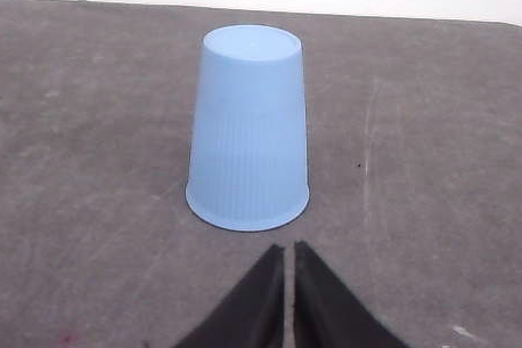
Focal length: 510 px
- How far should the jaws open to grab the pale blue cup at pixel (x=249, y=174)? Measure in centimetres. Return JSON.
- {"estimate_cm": 7.0}
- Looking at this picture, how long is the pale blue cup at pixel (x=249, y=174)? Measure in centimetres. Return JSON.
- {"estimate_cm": 12.6}
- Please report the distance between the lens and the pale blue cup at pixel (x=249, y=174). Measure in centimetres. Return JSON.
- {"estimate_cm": 30.7}
